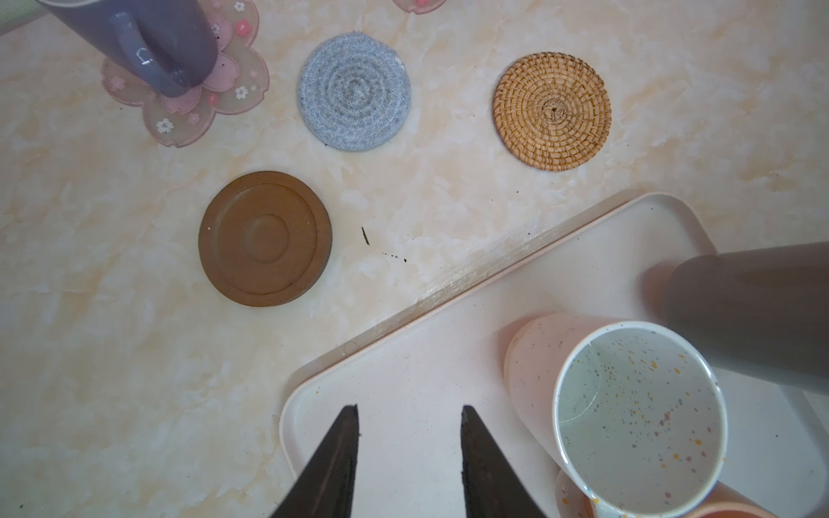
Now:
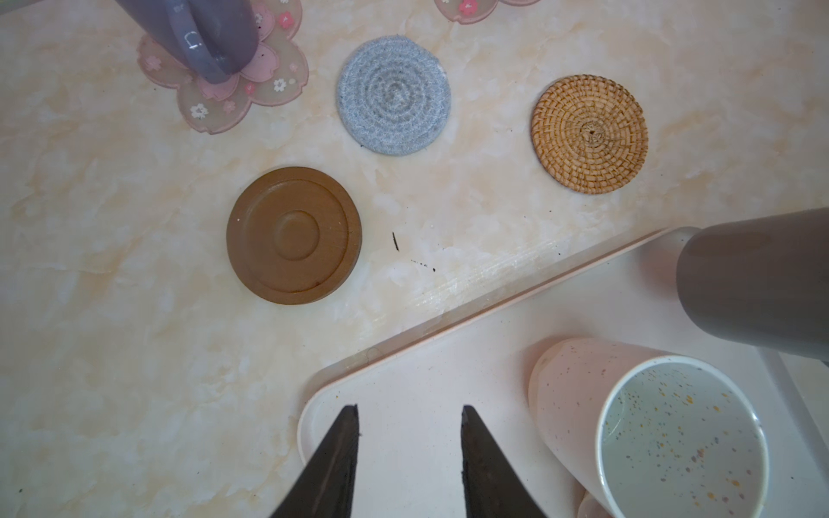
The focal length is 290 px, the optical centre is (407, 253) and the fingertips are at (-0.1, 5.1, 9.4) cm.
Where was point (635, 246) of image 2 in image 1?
[603, 219]
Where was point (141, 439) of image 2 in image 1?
[132, 448]
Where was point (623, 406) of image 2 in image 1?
[600, 379]
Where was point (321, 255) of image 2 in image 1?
[292, 256]
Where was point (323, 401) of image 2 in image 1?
[303, 397]
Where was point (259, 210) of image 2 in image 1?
[228, 217]
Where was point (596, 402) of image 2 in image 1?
[552, 373]
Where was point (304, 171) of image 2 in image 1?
[270, 175]
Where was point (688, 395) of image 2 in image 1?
[653, 360]
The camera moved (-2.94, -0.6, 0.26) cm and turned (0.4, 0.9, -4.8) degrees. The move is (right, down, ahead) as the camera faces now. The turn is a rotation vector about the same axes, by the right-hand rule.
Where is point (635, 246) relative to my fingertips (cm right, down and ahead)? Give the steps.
Match in image 1: (603, 219)
Lens distortion: small
Corrected for the turn = (603, 219) rotated by (-0.4, -0.9, 4.8) degrees = (598, 238)
Shift in x = 598 − 635 = -37 px
Pixels from centre = 598 − 407 = 191 px
Depth = (focal length × move right − pixels from centre × move ahead) ÷ shift = (290 × (-2.94) − 191 × 0.26) ÷ (-37) = (-852.6 − 49.66) ÷ (-37) = -902.26 ÷ (-37) = 24.4 cm
Right of the camera = (x − centre x) × depth ÷ focal length = (635 − 407) × 24.4 ÷ 290 = 19.2 cm
Down from the camera = (y − centre y) × depth ÷ focal length = (246 − 253) × 24.4 ÷ 290 = -0.6 cm
Offset = (right, down, depth) − fingertips = (19.2, -0.6, 24.4) − (-0.1, 5.1, 9.4) = (19.3, -5.7, 15.0) cm
Would the fingertips close on that exact spot? no
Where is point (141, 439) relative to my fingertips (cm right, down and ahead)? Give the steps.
Match in image 1: (132, 448)
Lens distortion: small
Corrected for the turn = (132, 448) rotated by (-0.4, -0.9, 4.8) degrees = (106, 430)
Shift in x = 106 − 141 = -35 px
Pixels from centre = 106 − 407 = -301 px
Depth = (focal length × move right − pixels from centre × move ahead) ÷ shift = (290 × (-2.94) − (-301) × 0.26) ÷ (-35) = (-852.6 − (-78.26)) ÷ (-35) = -774.34 ÷ (-35) = 22.1 cm
Right of the camera ≈ -20.3 cm
Down from the camera ≈ 13.3 cm
Offset = (right, down, depth) − fingertips = (-20.3, 13.3, 22.1) − (-0.1, 5.1, 9.4) = (-20.2, 8.2, 12.7) cm
Would the fingertips close on that exact spot? no
